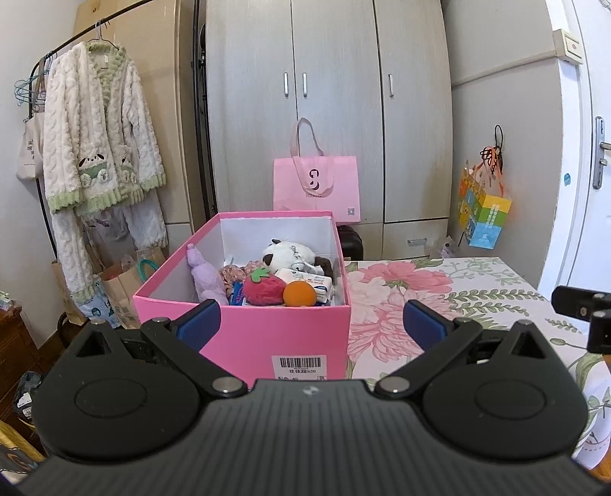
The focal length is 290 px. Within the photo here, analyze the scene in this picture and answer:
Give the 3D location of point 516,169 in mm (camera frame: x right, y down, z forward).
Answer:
(682, -217, 737)

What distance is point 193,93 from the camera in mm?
1161

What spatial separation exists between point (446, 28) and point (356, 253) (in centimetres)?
118.8

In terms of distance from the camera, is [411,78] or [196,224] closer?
[411,78]

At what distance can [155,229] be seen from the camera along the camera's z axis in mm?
1180

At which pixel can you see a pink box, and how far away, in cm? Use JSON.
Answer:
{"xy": [248, 335], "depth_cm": 23.2}

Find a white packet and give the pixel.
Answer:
[309, 280]

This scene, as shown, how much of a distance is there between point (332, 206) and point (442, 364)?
97.1cm

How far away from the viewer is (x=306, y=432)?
0.046 metres

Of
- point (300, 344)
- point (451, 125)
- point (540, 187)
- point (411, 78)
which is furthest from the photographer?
point (451, 125)

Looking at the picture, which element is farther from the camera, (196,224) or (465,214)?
(196,224)

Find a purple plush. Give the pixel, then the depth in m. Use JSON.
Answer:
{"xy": [204, 276], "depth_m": 0.348}

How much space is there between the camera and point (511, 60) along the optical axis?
0.630 meters

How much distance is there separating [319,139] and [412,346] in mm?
929

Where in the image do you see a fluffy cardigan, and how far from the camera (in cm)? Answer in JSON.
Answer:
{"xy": [99, 129], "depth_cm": 74.1}

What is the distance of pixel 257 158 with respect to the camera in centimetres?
108.7

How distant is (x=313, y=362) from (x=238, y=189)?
3.193 feet

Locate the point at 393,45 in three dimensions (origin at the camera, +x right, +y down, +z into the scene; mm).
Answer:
(356, -793, 965)

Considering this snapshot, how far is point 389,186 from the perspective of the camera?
1174 millimetres

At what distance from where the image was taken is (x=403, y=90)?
40.83 inches

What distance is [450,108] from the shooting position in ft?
3.524

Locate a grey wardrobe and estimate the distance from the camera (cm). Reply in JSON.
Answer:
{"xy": [328, 114], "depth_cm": 105.4}

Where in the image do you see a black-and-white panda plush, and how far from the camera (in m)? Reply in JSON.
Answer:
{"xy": [288, 253], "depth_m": 0.439}
